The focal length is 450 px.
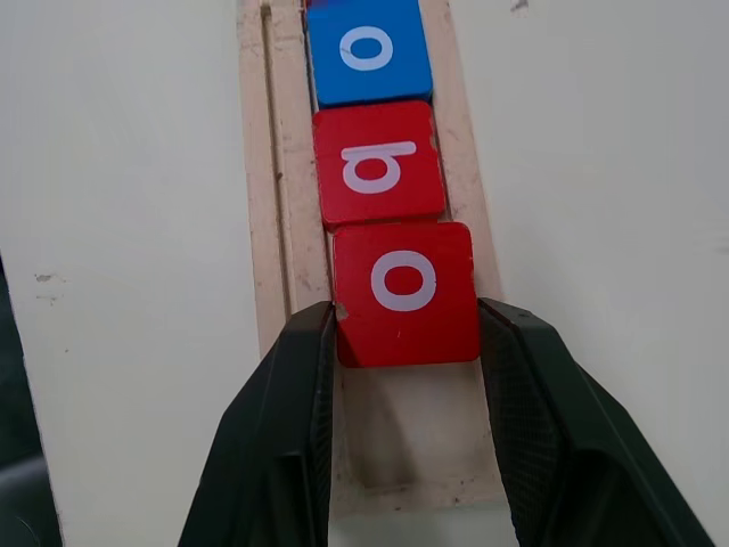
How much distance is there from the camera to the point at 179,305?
4.68 inches

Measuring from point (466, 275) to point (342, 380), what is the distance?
0.04 meters

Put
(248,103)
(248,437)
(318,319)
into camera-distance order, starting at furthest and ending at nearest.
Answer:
1. (248,103)
2. (318,319)
3. (248,437)

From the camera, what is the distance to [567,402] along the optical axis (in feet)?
0.21

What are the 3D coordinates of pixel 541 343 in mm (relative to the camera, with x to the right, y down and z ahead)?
(30, 11, 73)

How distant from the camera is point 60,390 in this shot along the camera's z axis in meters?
0.12

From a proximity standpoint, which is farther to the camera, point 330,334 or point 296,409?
point 330,334

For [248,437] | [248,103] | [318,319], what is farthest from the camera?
[248,103]

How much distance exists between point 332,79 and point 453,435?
9.3 cm

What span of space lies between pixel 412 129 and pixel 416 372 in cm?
6.0

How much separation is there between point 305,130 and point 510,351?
0.253 feet

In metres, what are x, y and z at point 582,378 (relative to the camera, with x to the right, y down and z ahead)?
(0.034, 0.016, 0.066)

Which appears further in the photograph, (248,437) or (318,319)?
(318,319)

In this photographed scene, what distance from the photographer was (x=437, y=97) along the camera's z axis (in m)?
0.12

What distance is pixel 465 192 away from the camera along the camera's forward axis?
11.8cm

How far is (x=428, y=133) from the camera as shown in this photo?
11.2 cm

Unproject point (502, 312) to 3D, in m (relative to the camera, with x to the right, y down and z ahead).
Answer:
(0.028, 0.008, 0.088)

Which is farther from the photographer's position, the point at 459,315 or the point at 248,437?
the point at 459,315

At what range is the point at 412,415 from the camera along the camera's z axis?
0.352 ft

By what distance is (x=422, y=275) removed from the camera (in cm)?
9.7

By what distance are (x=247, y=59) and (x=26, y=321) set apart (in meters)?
0.09

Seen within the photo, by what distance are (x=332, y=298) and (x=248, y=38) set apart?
0.248ft

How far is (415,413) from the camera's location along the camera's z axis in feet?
0.35
